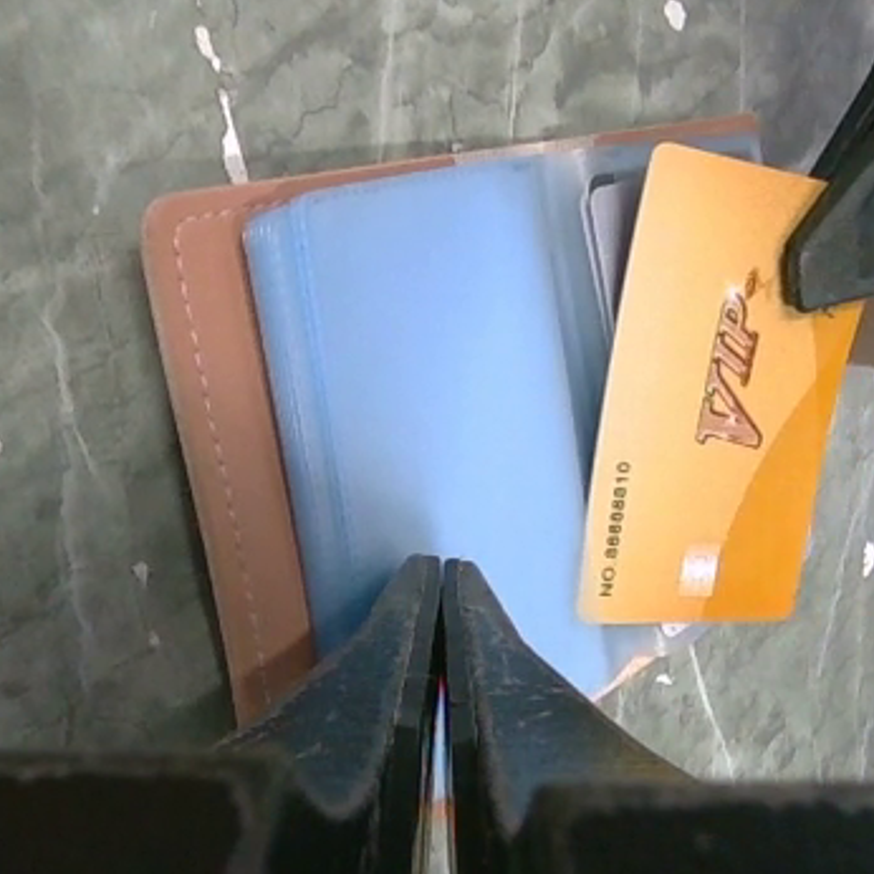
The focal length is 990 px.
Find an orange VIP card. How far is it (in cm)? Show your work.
Location: (723, 377)
Opposite edges: (678, 620), (768, 169)
Span in the image = √((768 - 678)² + (620 - 169)²) = 460 px
True span ≈ 8.5 cm
Depth = focal length · true span / span in the image = 990 · 8.5 / 460 = 18.3 cm
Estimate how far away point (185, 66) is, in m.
0.131
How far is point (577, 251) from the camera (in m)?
0.172
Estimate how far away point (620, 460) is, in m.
0.178
